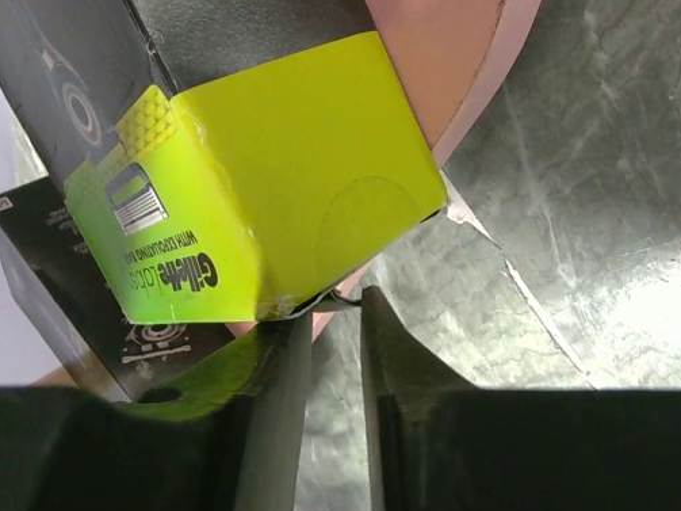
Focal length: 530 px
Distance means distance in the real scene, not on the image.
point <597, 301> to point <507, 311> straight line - 0.031 metres
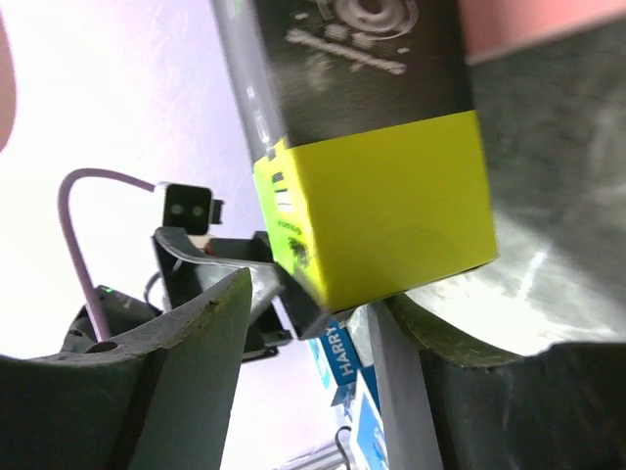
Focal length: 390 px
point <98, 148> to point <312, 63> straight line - 0.440 metres
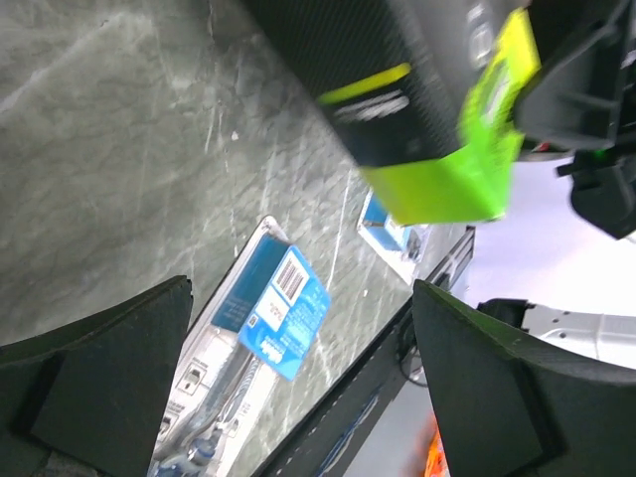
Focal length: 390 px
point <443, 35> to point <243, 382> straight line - 0.234 metres
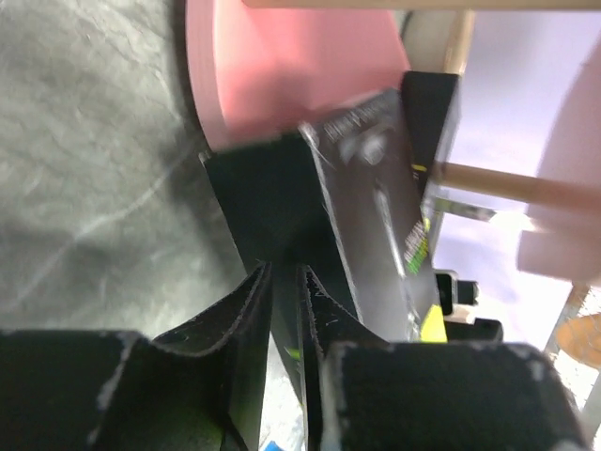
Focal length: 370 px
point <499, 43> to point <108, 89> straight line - 0.572 metres
